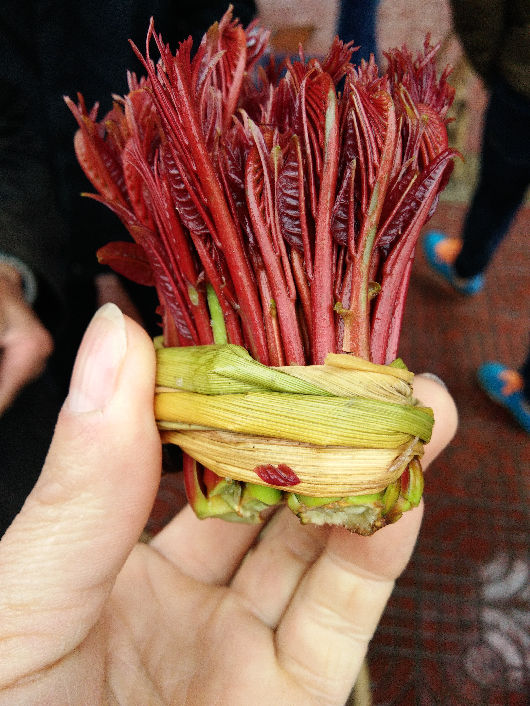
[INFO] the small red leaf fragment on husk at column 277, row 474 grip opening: 0.5 cm
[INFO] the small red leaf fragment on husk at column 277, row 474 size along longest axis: 1.0 cm
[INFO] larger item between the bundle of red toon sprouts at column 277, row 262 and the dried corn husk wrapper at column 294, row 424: the bundle of red toon sprouts
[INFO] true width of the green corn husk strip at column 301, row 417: 1.0 cm
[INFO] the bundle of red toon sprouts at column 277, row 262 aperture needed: 7.2 cm
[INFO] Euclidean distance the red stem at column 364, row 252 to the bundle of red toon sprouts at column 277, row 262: 2.0 cm
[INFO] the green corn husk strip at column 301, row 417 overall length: 6.1 cm
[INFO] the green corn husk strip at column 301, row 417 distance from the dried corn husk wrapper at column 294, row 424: 0.2 cm
